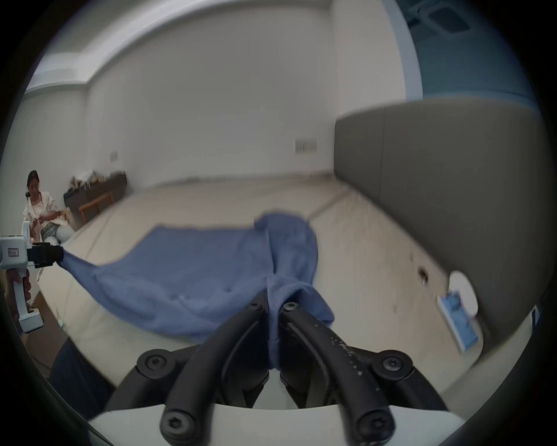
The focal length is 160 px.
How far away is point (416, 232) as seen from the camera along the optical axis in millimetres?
439

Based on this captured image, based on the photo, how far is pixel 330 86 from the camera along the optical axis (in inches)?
40.86

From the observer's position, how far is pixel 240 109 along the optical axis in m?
1.14

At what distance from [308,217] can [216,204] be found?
0.48 meters

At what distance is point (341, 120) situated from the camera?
1014mm

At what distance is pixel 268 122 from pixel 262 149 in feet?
0.78

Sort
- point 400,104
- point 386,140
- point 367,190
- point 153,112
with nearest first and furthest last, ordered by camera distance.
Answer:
point 400,104
point 386,140
point 367,190
point 153,112

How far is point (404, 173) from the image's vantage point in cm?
47.0

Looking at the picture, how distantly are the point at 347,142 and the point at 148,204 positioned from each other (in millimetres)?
1434

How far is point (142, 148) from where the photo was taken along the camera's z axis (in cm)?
121.7

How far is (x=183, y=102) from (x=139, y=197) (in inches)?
37.25

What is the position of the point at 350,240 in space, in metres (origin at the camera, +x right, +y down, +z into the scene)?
(0.233, 0.056, 0.498)

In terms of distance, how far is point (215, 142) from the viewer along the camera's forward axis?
126.1cm

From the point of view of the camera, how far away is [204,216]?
2.284ft

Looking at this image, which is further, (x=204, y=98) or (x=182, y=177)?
(x=182, y=177)

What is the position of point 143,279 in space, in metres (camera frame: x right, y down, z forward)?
(-0.367, 0.153, 0.331)

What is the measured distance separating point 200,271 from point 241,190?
749 millimetres

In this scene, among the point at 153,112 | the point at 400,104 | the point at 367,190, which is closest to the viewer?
the point at 400,104

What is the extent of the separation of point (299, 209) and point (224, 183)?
77.2 cm

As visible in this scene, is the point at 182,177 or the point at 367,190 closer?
the point at 367,190

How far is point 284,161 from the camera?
53.37 inches

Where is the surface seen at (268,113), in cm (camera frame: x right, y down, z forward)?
(-8.2, -90.3, 116.4)

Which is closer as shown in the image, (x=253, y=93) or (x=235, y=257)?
(x=235, y=257)
